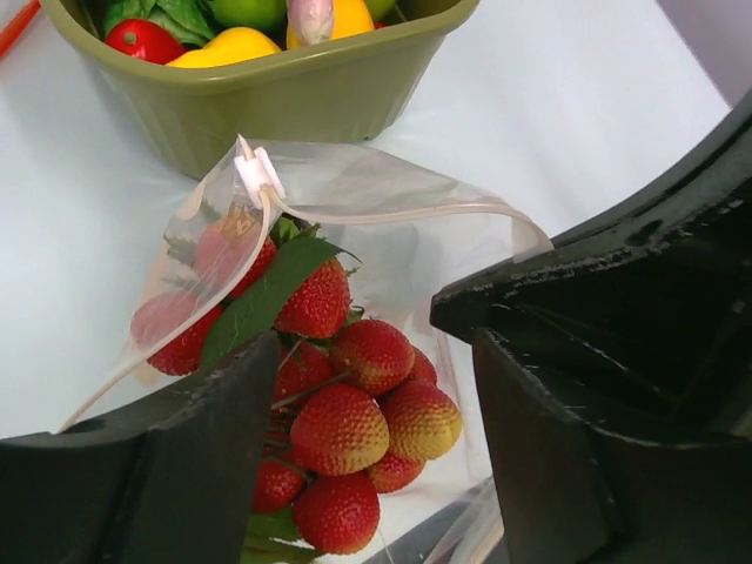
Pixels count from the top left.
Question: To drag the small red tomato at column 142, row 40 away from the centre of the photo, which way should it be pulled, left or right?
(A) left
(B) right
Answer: A

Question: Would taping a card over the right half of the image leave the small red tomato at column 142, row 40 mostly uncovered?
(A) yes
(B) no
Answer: A

